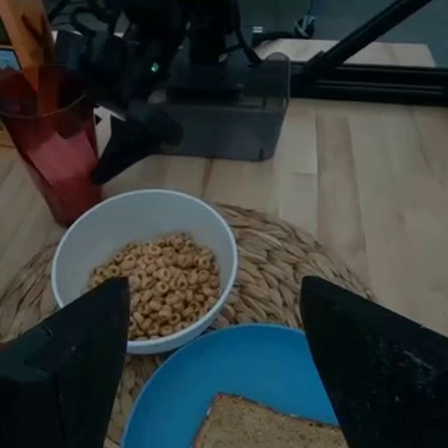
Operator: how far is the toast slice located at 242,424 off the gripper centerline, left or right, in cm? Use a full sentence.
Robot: In the left-right direction, the toast slice located at 242,424 is displaced from the claw by 3.3 centimetres right.
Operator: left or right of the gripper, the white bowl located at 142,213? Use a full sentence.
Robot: For alignment with the white bowl located at 142,213, the direction of travel is left.
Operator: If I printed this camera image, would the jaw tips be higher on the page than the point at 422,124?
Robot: No.
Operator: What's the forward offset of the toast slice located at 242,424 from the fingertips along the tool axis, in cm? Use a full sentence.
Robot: Only counting the approach direction, the toast slice located at 242,424 is forward of the fingertip plane by 14.6 centimetres.
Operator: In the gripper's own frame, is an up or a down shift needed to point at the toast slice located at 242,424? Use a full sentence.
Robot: For pointing at the toast slice located at 242,424, the required vertical shift in the end effector's frame is down.
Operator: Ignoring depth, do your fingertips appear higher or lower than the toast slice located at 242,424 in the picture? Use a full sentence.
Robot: In the picture, the fingertips appear higher than the toast slice located at 242,424.
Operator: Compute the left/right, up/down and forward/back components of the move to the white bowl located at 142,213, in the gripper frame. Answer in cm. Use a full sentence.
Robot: The fingertips will meet the white bowl located at 142,213 after a gripper-frame move of 5.3 centimetres left, 6.5 centimetres down and 27.7 centimetres forward.
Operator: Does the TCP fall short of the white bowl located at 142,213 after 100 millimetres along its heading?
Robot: Yes.
